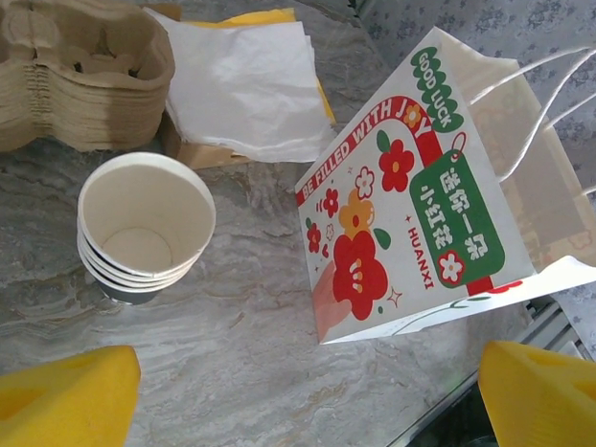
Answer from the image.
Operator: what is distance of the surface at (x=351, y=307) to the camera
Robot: About 38.7 centimeters.
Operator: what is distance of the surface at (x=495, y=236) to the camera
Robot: About 24.2 centimeters.
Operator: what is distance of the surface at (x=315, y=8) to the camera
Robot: About 71.4 centimeters.
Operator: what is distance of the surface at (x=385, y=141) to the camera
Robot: About 34.6 centimeters.
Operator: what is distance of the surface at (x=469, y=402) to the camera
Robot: About 48.3 centimeters.
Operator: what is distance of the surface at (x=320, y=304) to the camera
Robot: About 43.9 centimeters.
